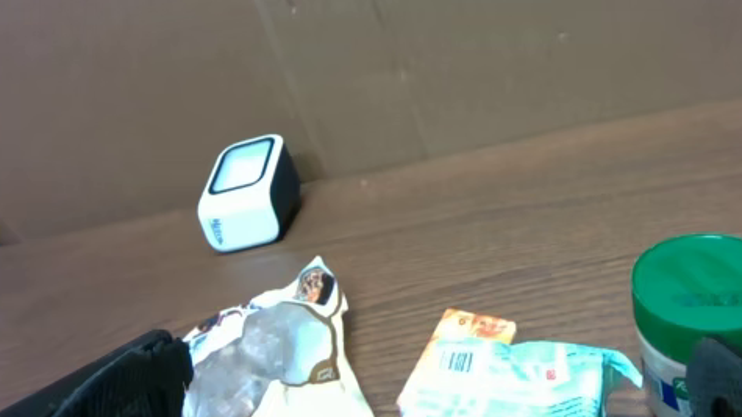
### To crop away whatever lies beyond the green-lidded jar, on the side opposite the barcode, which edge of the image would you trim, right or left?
right

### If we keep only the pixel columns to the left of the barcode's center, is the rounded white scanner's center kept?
yes

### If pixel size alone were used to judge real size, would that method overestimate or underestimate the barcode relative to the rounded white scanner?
overestimate

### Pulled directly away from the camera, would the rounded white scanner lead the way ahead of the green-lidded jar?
yes

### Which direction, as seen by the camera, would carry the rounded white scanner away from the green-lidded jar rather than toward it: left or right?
left

